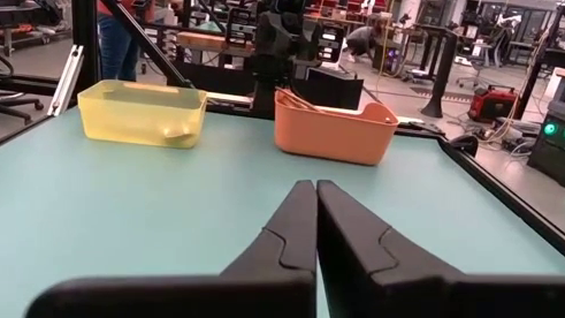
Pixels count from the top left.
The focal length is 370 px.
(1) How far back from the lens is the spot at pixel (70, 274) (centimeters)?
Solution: 31.1 cm.
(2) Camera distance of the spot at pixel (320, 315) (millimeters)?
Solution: 317 mm.
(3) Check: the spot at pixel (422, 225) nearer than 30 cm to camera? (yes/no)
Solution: No.
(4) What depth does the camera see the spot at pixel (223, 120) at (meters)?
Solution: 0.737 m.
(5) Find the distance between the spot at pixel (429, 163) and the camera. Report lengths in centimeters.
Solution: 67.3 cm.
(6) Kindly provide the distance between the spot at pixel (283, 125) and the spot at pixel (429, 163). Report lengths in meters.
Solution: 0.280 m.
